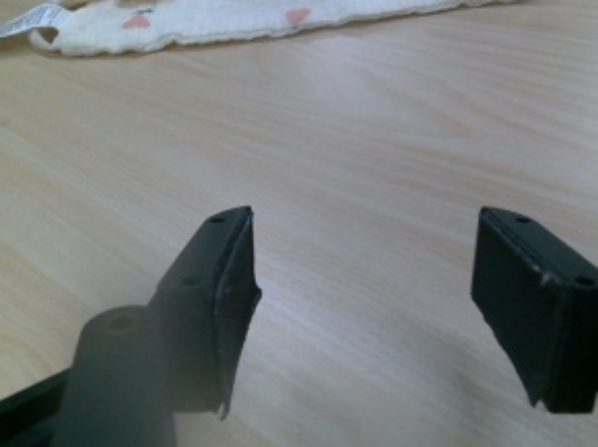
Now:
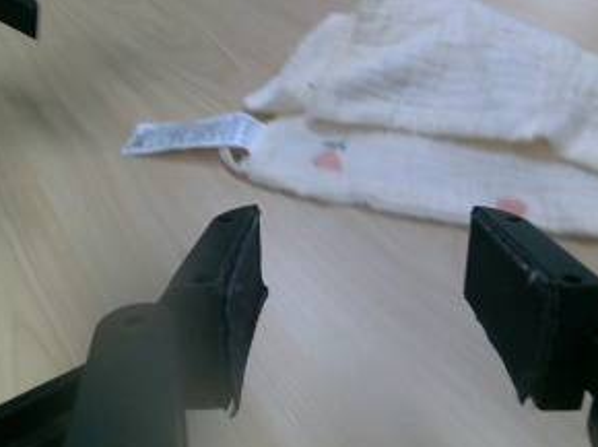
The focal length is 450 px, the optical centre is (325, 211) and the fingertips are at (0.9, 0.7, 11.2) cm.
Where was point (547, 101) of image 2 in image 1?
out of view
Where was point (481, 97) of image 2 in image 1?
out of view
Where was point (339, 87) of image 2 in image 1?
out of view
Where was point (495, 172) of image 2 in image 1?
out of view
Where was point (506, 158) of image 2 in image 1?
out of view
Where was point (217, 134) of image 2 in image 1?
[23, 24]
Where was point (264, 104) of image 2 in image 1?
out of view
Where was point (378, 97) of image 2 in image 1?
out of view
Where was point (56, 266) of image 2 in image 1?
out of view
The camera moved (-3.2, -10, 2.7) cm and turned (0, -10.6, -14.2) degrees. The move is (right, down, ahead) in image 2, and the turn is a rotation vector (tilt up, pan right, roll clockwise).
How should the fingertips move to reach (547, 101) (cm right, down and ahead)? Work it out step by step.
In image 1: out of view, so can't triangulate
Depth by eye ~ 23.5 cm
Right of the camera = (x - centre x) * depth / focal length = (547 - 325) * 23.5 / 450 = 11.6 cm
Down from the camera = (y - centre y) * depth / focal length = (101 - 211) * 23.5 / 450 = -5.7 cm
From the fingertips = (right, down, depth) - fingertips = (11.6, -5.7, 23.5) - (0.9, 0.7, 11.2) = (10.7, -6.4, 12.3) cm
If I closed now, would that point be between the fingertips? no
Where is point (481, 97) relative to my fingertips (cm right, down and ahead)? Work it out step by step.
In image 1: out of view, so can't triangulate
Depth by eye ~ 24.8 cm
Right of the camera = (x - centre x) * depth / focal length = (481 - 325) * 24.8 / 450 = 8.6 cm
Down from the camera = (y - centre y) * depth / focal length = (97 - 211) * 24.8 / 450 = -6.3 cm
From the fingertips = (right, down, depth) - fingertips = (8.6, -6.3, 24.8) - (0.9, 0.7, 11.2) = (7.7, -7.0, 13.6) cm
If I closed now, would that point be between the fingertips? no
